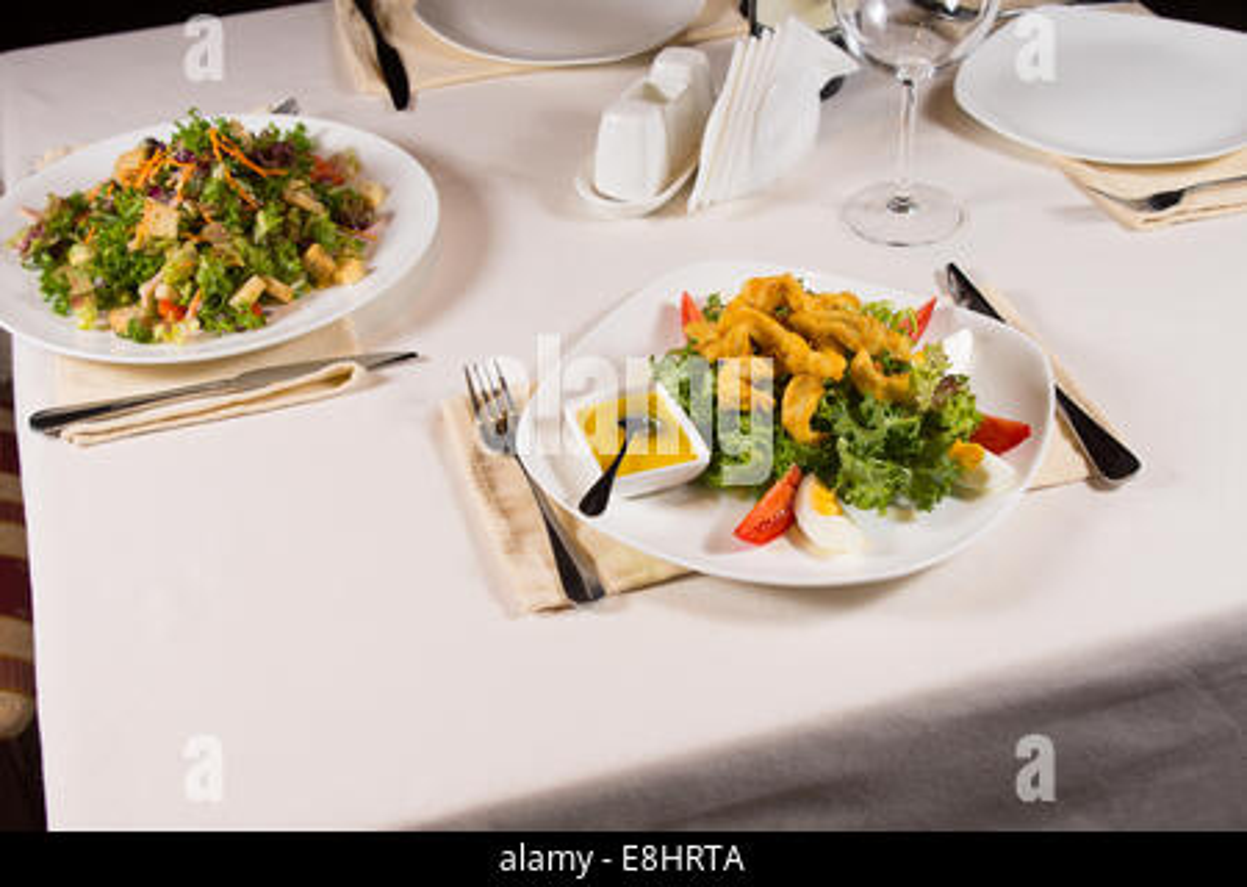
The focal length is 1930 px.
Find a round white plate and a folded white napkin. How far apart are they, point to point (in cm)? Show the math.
Round white plate: at (713, 511), depth: about 97.4 cm
Folded white napkin: at (766, 112), depth: about 121.1 cm
Gap in the image plane: about 24.6 cm
Depth gap = 121.1 - 97.4 = 23.7 cm
Total distance = sqrt(gap in the image plane^2 + depth gap^2) = sqrt(24.6^2 + 23.7^2) = 34.2 cm
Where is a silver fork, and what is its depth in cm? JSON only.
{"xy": [502, 442], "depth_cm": 103.2}
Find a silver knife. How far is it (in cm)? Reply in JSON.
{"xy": [214, 386], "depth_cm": 109.0}
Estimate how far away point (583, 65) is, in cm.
140.3
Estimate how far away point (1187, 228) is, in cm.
118.3
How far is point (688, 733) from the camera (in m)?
0.897
